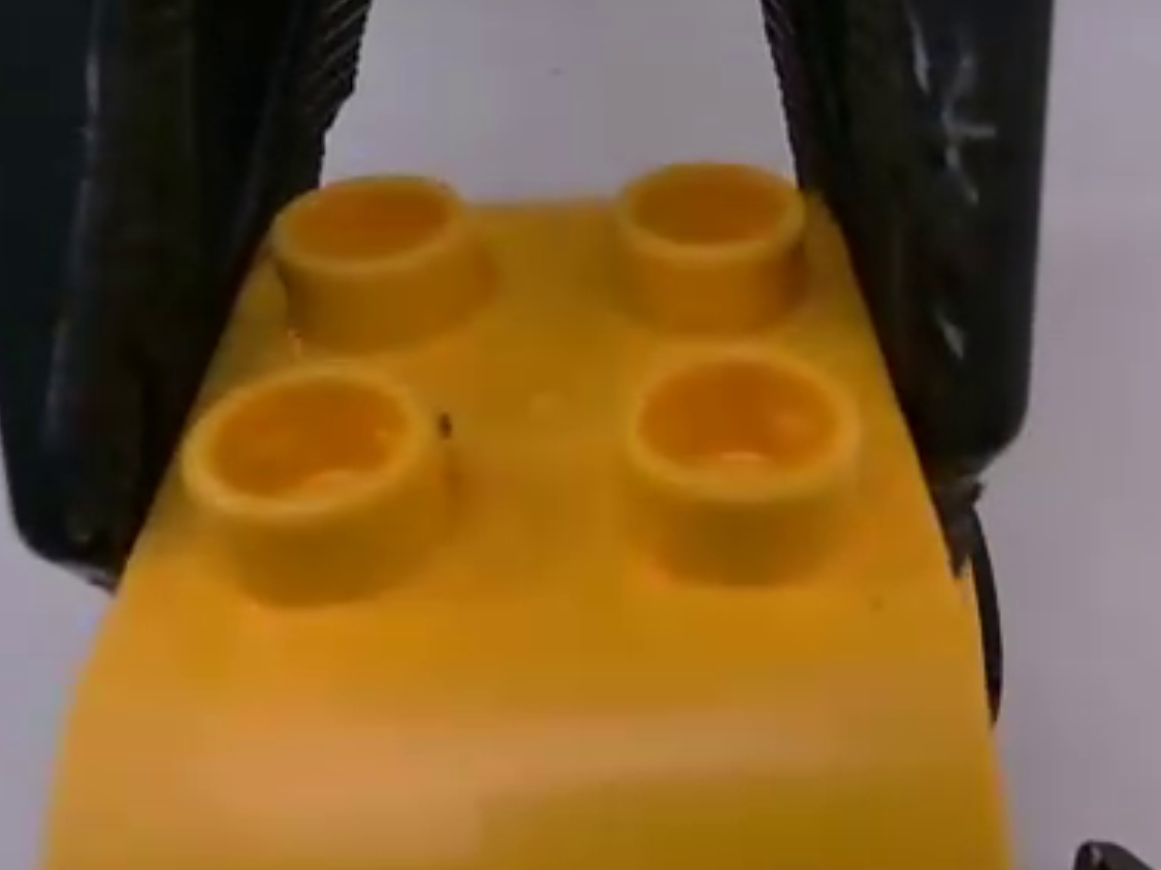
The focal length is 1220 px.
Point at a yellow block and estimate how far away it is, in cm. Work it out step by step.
Location: (524, 846)
Endpoints: (85, 685), (979, 685)
Apparent size = 979 - 85 = 894 px
True size ~ 3.9 cm
Depth = focal length * true size / apparent size = 1220 * 3.9 / 894 = 5.3 cm
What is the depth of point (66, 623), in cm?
12.5
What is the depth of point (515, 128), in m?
0.185
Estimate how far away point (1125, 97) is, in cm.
18.3
